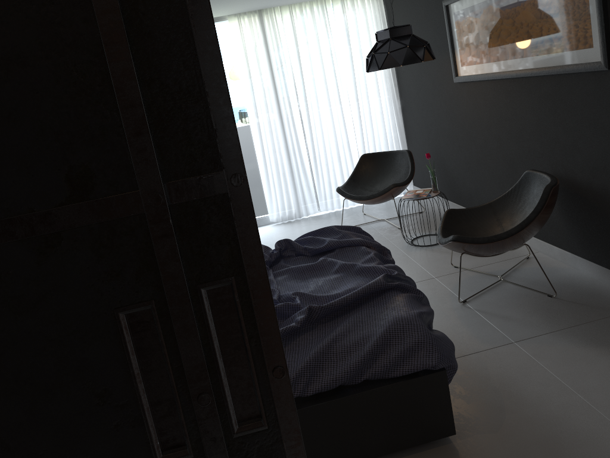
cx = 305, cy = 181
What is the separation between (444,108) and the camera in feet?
17.0

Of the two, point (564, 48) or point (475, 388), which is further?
point (564, 48)

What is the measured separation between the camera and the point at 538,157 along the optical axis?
149 inches

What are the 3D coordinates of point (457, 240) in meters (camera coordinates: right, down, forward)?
(0.96, 0.37, 3.32)

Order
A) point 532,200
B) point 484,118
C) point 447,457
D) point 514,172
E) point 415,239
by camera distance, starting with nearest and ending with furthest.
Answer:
1. point 447,457
2. point 532,200
3. point 514,172
4. point 484,118
5. point 415,239

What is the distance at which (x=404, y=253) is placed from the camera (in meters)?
4.56

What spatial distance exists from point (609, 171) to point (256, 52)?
4.00 m

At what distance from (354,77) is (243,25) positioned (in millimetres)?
1413

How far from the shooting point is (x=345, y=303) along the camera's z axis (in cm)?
242

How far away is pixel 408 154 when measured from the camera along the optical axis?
5.61 m

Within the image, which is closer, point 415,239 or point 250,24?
point 415,239

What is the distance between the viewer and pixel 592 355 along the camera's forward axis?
261 cm

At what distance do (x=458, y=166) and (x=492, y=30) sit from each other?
1526 millimetres

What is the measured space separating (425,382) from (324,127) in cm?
444

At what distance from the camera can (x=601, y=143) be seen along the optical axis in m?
3.11

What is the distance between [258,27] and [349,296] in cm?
435

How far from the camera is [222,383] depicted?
0.88m

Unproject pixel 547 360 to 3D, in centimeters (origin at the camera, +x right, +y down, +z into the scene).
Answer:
(122, 90, 265)

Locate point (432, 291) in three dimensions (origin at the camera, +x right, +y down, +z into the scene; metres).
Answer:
(0.89, 0.77, 3.69)

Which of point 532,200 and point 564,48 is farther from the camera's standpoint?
point 532,200

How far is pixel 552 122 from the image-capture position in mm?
3534

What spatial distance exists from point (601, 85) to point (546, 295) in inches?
51.8

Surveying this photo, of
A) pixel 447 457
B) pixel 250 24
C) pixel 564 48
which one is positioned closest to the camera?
pixel 447 457
